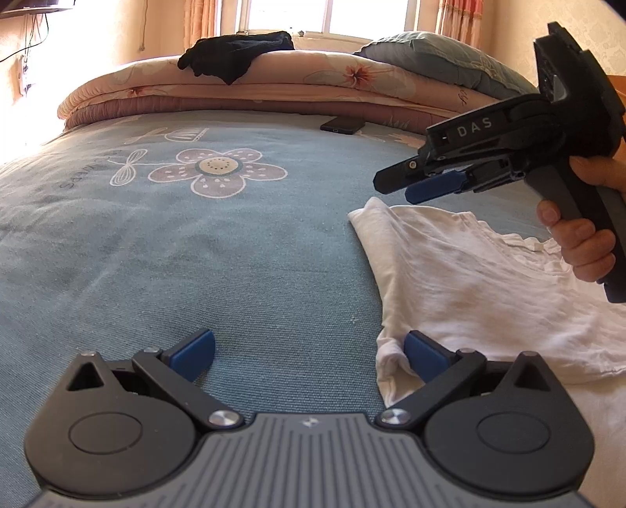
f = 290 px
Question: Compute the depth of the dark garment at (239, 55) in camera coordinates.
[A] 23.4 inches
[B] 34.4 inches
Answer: A

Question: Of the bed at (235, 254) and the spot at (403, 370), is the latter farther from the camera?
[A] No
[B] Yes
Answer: A

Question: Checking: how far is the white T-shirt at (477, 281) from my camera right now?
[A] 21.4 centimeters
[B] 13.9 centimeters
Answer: A

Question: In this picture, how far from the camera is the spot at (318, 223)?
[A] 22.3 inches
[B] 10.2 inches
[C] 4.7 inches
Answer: B

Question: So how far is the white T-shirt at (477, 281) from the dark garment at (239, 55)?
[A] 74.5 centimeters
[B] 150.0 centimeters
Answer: A

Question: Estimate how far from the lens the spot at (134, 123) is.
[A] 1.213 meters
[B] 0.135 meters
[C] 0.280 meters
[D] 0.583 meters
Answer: D

